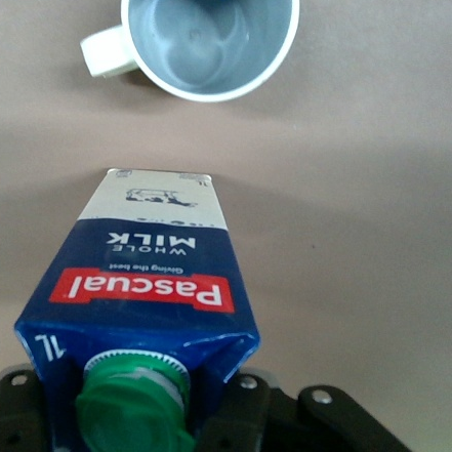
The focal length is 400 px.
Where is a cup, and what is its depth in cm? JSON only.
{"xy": [209, 26], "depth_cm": 27.1}
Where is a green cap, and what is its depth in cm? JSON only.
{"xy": [131, 403], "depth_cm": 10.3}
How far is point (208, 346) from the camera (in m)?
0.112
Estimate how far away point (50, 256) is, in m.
0.326
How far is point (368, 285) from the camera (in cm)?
33.8
